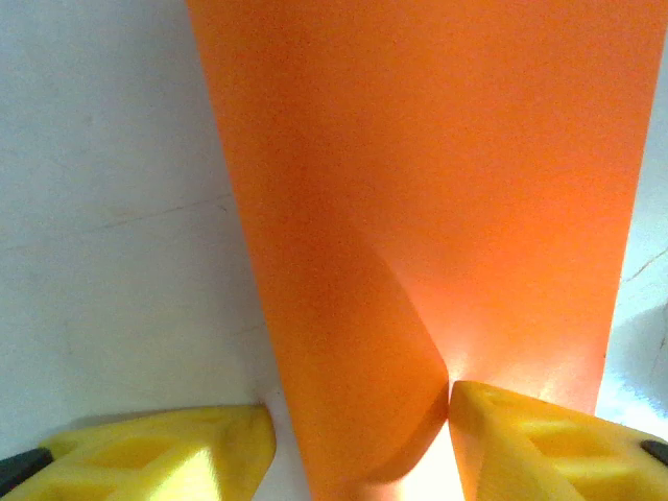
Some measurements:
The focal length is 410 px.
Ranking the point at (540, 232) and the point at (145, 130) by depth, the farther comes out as the point at (540, 232).
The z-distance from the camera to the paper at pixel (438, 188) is 0.074 meters.
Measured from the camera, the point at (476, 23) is 0.066 meters away.
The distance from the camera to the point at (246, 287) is 0.075 meters.
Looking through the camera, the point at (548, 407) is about 0.076 meters away.
